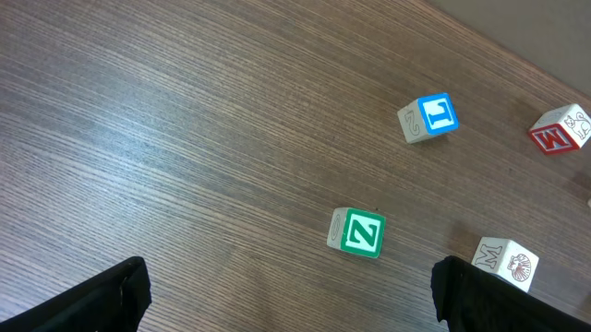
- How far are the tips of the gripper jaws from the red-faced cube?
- 11.8 inches.
